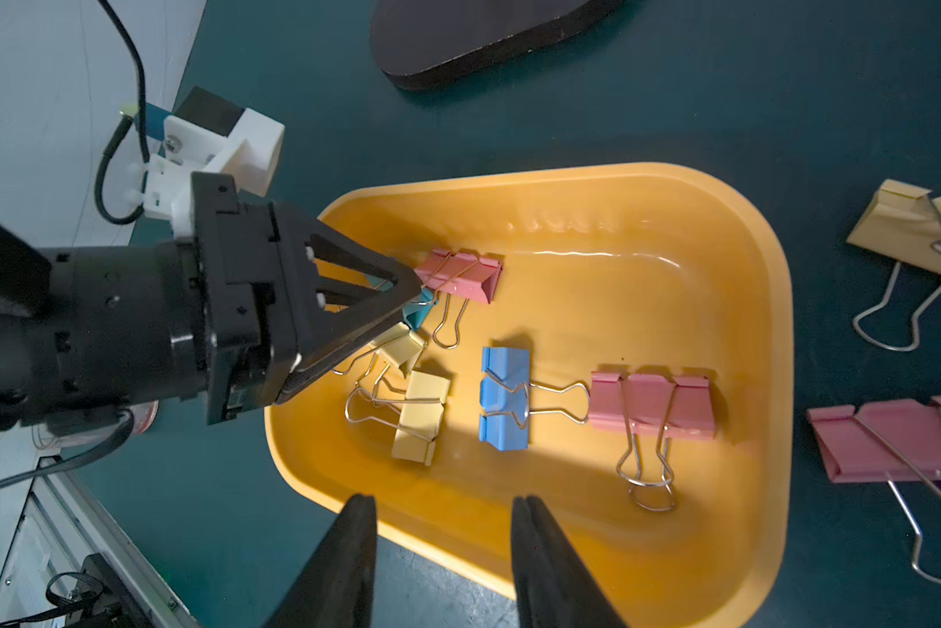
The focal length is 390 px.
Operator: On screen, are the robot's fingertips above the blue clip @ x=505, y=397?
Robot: No.
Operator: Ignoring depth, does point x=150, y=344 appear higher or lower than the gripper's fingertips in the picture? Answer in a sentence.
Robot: Point x=150, y=344 is higher in the picture.
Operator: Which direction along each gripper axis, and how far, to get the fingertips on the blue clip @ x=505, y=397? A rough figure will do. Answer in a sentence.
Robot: In the gripper's own frame, the offset from the fingertips to the blue clip @ x=505, y=397 is 4 centimetres to the right, 5 centimetres down and 11 centimetres forward.
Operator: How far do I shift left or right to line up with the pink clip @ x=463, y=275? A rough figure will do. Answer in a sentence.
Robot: Taken left-right from the claw, the pink clip @ x=463, y=275 is located 2 centimetres to the right.
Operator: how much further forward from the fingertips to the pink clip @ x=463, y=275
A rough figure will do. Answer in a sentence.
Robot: Measured along the approach axis, the fingertips are short of the pink clip @ x=463, y=275 by 17 centimetres.
